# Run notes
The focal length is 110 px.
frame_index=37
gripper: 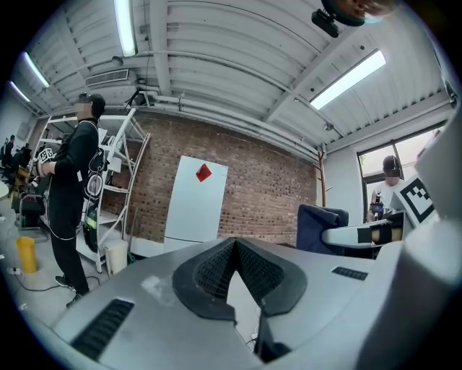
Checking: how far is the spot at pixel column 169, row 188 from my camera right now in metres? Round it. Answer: 1.5 meters
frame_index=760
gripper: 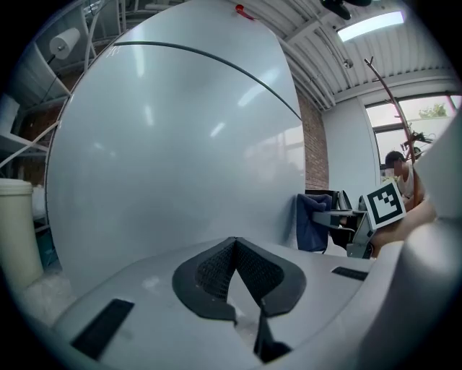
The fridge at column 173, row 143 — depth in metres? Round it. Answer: 0.1 meters
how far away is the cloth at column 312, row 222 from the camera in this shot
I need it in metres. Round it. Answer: 0.2 meters
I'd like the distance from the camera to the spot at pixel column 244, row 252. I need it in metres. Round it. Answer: 0.1 meters
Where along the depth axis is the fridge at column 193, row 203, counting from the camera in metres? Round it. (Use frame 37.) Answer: 1.0 meters
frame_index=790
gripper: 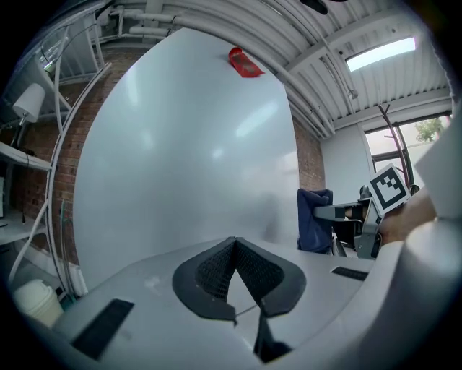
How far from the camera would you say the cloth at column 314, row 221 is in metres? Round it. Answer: 0.2 meters
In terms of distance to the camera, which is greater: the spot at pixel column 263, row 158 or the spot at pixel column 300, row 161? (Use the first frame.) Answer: the spot at pixel column 300, row 161
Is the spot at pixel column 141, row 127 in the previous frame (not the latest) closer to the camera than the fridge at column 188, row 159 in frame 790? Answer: yes
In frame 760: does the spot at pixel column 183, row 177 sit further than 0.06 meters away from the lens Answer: yes
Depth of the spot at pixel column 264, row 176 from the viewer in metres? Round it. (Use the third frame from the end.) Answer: 2.1 meters
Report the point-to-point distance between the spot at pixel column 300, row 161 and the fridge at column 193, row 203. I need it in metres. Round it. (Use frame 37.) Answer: 2.7 meters
